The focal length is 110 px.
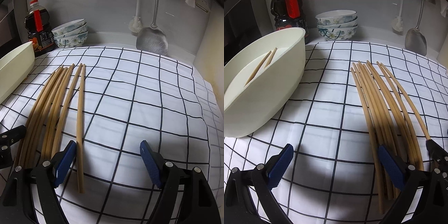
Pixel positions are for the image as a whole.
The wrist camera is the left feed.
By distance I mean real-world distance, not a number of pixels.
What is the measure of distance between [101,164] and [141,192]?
0.055m

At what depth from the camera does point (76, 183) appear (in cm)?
9.1

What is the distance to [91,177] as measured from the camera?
0.319ft

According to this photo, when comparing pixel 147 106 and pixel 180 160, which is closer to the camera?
pixel 180 160

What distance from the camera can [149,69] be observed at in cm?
21.0

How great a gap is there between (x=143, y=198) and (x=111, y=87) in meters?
0.169

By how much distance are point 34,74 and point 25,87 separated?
4.9cm

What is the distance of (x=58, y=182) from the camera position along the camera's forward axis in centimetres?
6.0

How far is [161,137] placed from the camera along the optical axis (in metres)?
0.126

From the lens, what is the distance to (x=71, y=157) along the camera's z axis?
0.096 metres

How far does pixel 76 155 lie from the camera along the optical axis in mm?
109

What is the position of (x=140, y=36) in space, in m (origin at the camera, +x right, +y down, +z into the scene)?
(0.079, -0.205, 0.228)

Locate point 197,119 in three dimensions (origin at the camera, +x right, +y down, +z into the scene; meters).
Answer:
(0.148, 0.010, 0.139)

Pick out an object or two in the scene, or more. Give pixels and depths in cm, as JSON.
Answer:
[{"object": "outermost stick", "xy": [80, 121], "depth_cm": 13.6}]

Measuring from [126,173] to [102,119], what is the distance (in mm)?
75

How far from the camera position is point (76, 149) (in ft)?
0.369

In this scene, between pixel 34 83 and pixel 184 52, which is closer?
pixel 34 83

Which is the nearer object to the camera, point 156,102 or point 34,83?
point 156,102
